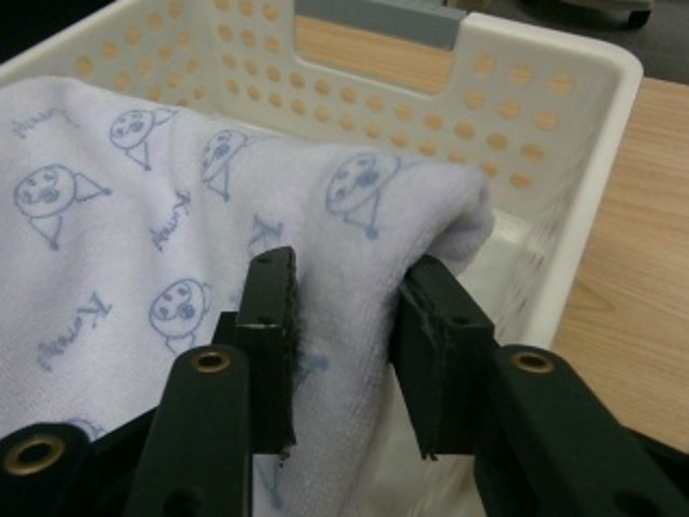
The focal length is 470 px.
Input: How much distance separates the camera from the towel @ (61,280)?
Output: 12.1 cm.
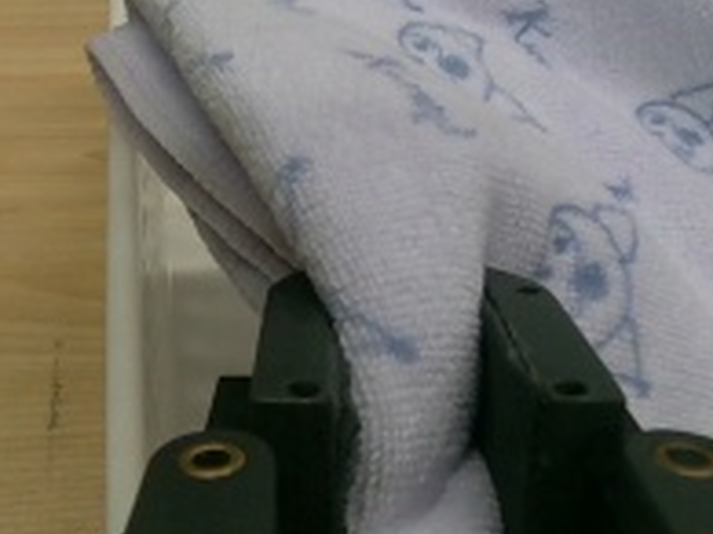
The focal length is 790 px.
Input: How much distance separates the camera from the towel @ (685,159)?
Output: 16.3 cm.
